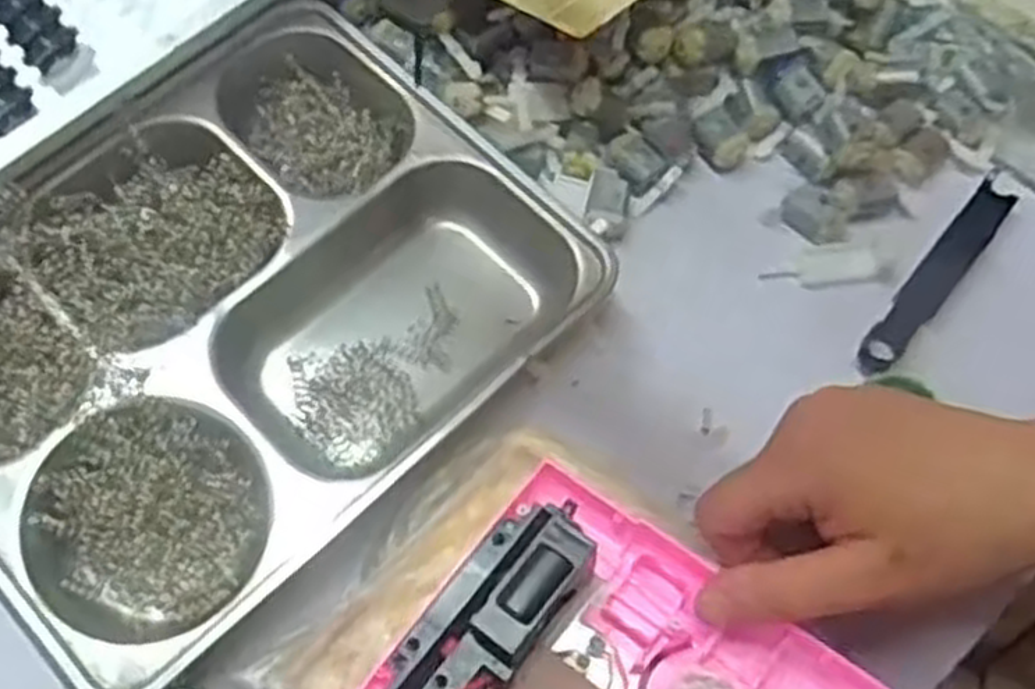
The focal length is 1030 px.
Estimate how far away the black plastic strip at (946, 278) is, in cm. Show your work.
Opposite edges: (1003, 179), (866, 379)
True size ≈ 11.4 cm
Apparent size = √((1003 − 866)² + (379 − 179)²) = 242 px
Depth = focal length × true size / apparent size = 1030 × 11.4 / 242 = 48.5 cm
